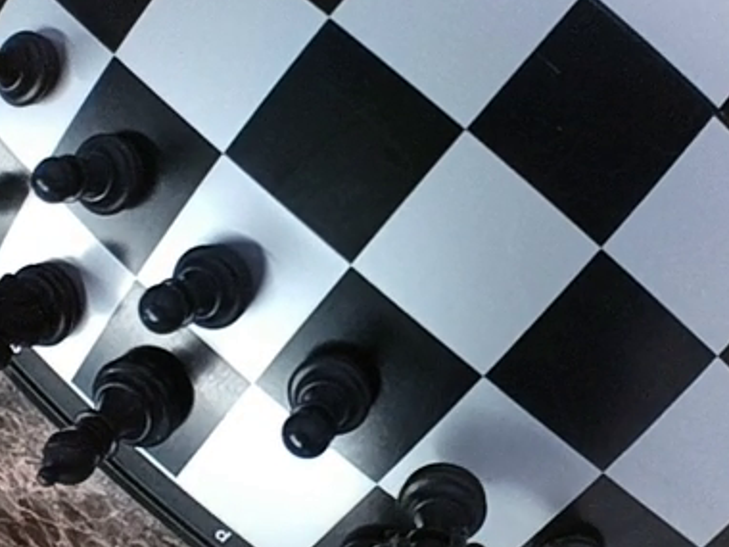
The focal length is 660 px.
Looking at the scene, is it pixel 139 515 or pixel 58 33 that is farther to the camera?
pixel 139 515

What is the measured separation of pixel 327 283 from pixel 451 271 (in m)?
0.023

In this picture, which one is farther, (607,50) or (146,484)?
(146,484)

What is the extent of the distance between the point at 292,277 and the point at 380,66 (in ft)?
0.136

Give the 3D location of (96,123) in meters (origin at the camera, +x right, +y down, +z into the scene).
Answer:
(-0.054, -0.029, 0.123)

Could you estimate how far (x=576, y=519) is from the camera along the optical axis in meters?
0.122

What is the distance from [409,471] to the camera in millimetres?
125

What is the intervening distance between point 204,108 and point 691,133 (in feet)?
0.291

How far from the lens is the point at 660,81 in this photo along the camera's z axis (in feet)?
0.335

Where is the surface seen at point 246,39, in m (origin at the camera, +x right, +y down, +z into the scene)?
(-0.022, -0.042, 0.114)

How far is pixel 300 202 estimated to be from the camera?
0.388ft

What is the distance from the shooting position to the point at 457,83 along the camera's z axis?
0.357ft

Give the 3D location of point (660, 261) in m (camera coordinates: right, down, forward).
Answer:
(0.052, -0.002, 0.108)

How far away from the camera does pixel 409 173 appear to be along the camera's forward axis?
113mm

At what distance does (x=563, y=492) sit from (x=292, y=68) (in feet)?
0.313

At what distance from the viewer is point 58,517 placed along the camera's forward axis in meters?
0.168

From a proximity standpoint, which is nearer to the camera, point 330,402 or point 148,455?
point 330,402

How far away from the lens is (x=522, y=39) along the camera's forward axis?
10.5 centimetres

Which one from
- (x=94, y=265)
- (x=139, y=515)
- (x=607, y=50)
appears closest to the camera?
(x=607, y=50)

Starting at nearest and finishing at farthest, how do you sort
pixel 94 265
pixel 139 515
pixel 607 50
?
pixel 607 50 → pixel 94 265 → pixel 139 515

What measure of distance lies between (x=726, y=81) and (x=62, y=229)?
0.133 meters

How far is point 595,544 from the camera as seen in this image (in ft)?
0.396

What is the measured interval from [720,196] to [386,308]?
2.51 inches
